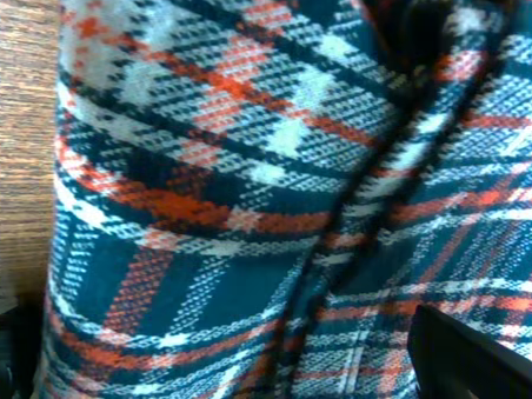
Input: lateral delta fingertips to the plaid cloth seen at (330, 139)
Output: It's 0.8 in to the right.
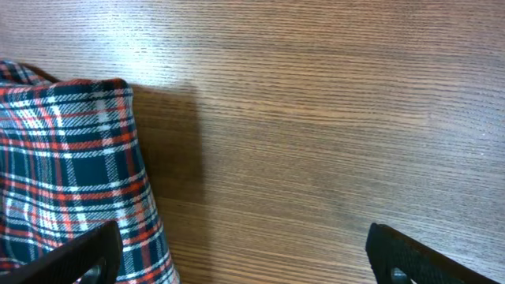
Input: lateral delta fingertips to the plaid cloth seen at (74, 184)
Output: It's 4.6 in to the left.
